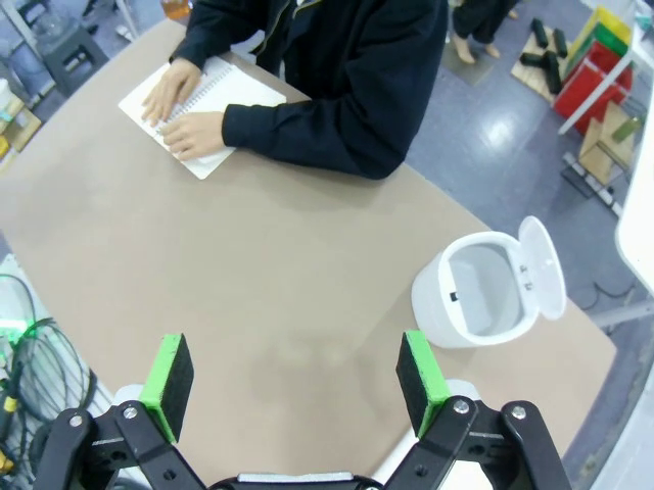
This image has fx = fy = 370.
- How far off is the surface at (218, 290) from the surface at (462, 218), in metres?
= 0.398
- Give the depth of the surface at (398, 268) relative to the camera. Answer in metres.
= 0.549
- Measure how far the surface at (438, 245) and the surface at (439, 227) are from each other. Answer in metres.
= 0.031
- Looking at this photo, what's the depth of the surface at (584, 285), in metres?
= 1.464
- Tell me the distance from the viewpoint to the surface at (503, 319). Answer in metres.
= 0.484
